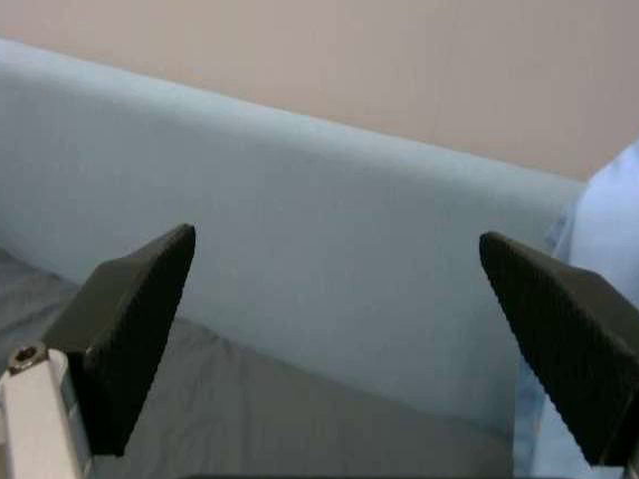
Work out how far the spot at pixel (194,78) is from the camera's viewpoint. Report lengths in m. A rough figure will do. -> 0.71
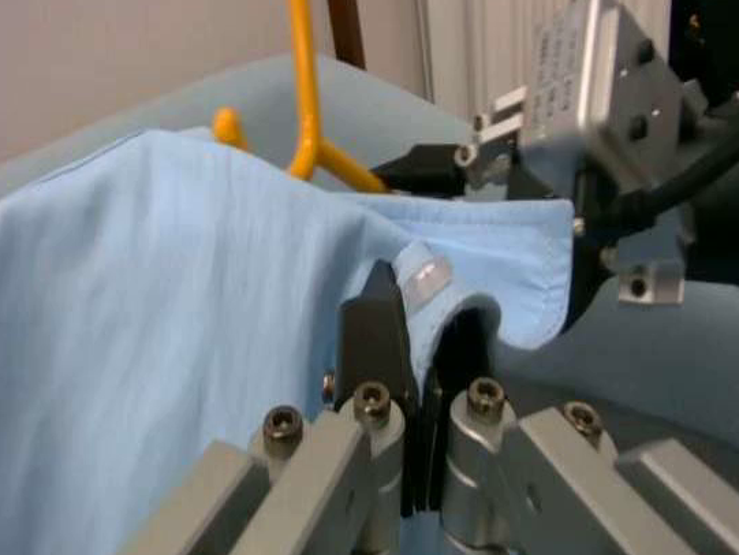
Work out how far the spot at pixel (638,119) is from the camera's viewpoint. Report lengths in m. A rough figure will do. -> 0.17
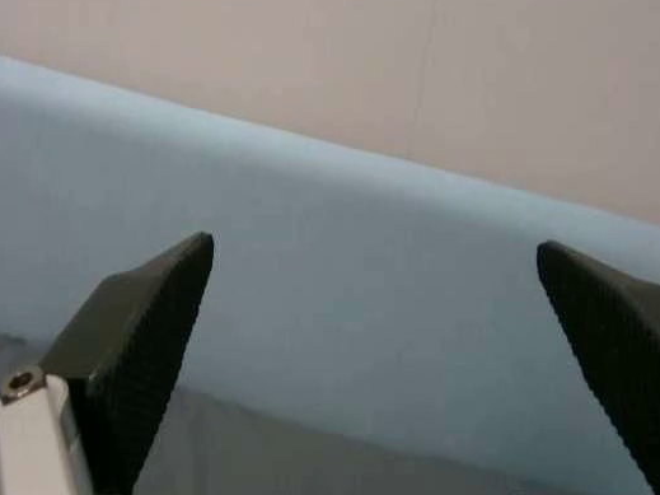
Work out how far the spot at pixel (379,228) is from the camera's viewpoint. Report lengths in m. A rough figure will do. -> 0.57
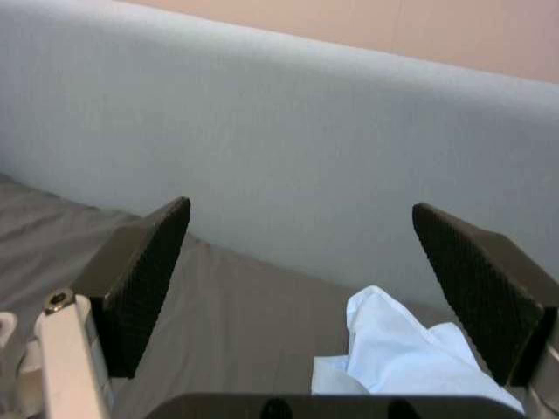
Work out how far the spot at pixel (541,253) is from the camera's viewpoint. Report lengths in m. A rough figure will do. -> 0.44
